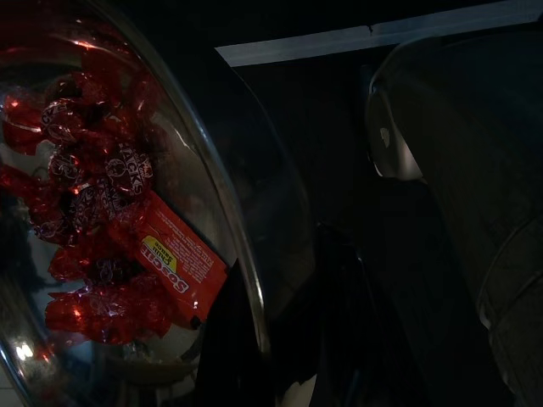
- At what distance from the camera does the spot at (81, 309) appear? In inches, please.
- approx. 7.5 inches
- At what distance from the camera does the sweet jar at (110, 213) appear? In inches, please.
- approx. 6.7 inches
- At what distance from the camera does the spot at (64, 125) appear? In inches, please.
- approx. 6.2 inches
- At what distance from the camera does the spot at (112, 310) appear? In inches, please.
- approx. 7.2 inches
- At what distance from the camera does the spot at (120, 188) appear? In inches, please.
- approx. 6.4 inches
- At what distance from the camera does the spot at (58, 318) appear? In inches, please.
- approx. 7.4 inches
